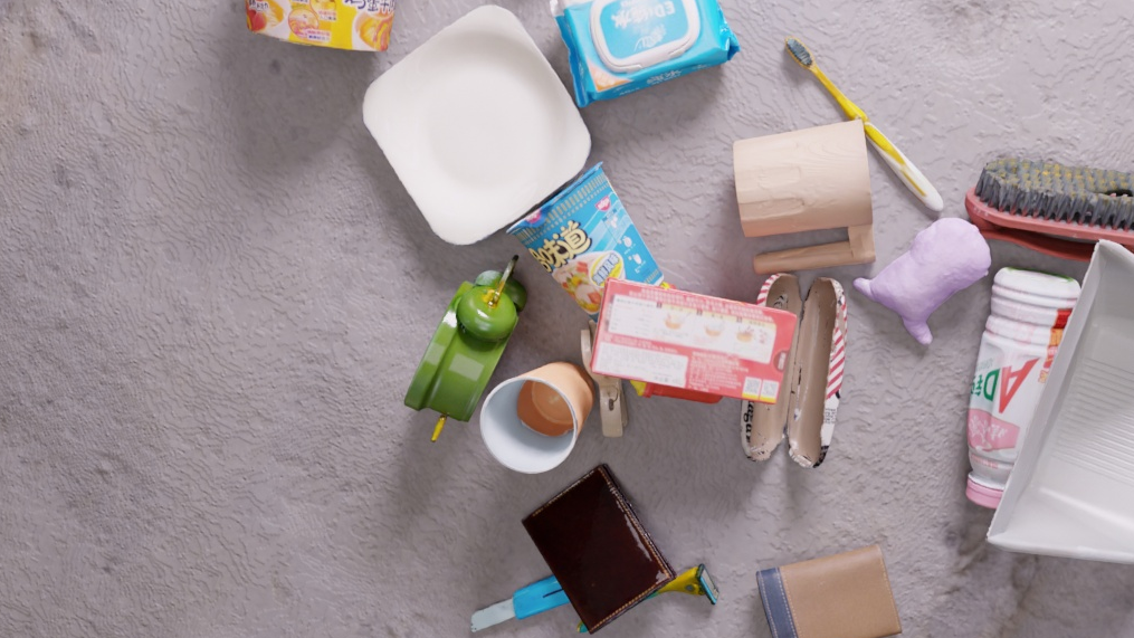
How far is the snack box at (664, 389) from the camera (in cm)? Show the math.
Edges: (661, 283), (711, 403)
Real size ≈ 11.0 cm
Apparent size = √((711 − 661)² + (403 − 283)²) = 130 px
Focal length ≈ 1030 px
Depth = focal length × real size ÷ apparent size = 1030 × 11.0 ÷ 130 = 87.2 cm
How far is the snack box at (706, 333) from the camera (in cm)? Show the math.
Edges: (596, 325), (788, 360)
Real size ≈ 15.4 cm
Apparent size = √((788 − 596)² + (360 − 325)²) = 195 px
Depth = focal length × real size ÷ apparent size = 1030 × 15.4 ÷ 195 = 81.3 cm
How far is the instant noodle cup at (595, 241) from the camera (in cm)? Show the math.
Edges: (592, 165), (659, 285)
Real size ≈ 11.4 cm
Apparent size = √((659 − 592)² + (285 − 165)²) = 137 px
Depth = focal length × real size ÷ apparent size = 1030 × 11.4 ÷ 137 = 85.7 cm
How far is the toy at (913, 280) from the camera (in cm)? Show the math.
Edges: (968, 221), (892, 310)
Real size ≈ 9.6 cm
Apparent size = √((968 − 892)² + (310 − 221)²) = 117 px
Depth = focal length × real size ÷ apparent size = 1030 × 9.6 ÷ 117 = 84.5 cm
